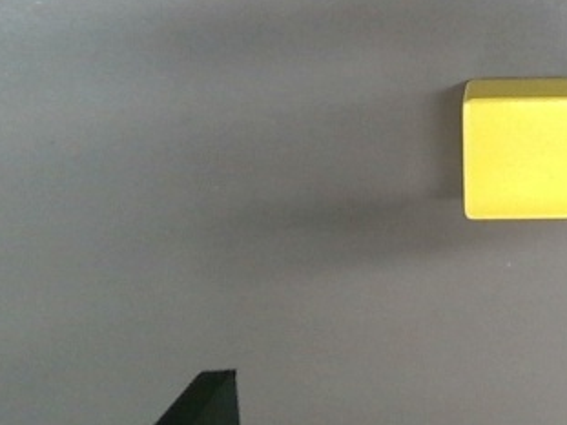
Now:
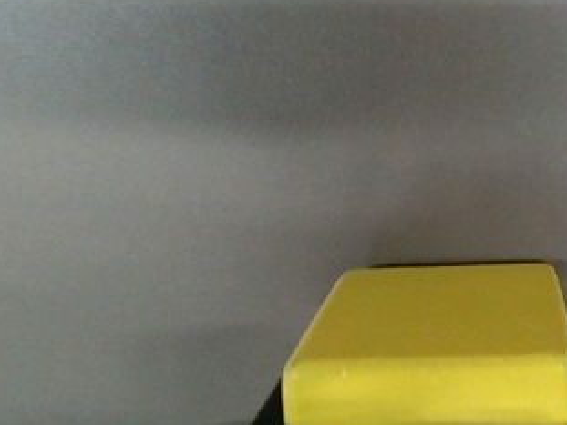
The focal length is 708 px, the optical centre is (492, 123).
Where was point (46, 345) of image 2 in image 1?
[307, 166]
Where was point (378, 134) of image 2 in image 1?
[460, 20]
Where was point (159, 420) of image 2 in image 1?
[372, 193]
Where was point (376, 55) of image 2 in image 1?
out of view
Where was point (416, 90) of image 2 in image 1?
out of view
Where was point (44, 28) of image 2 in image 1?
out of view
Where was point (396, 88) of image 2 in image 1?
out of view
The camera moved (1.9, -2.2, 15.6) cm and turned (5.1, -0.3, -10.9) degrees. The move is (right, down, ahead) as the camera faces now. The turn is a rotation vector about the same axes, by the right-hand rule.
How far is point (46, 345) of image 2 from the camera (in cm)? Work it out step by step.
Match in image 1: (307, 166)
Lens distortion: too large to triangulate
Estimated depth ≈ 17.1 cm
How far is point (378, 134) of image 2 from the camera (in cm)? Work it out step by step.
Match in image 1: (460, 20)
Lens distortion: small
With the camera's turn undone = (460, 20) rotated by (-5.1, 0.3, 10.9) degrees = (478, 80)
Parallax in x = 478 - 378 = 100 px
Pixels from centre = 478 - 492 = -14 px
Depth = (focal length × move right - pixels from centre × move ahead) / parallax = (708 × 1.9 - (-14) × 15.6) / 100 = (1345.2 - (-218.4)) / 100 = 1563.6 / 100 = 15.6 cm
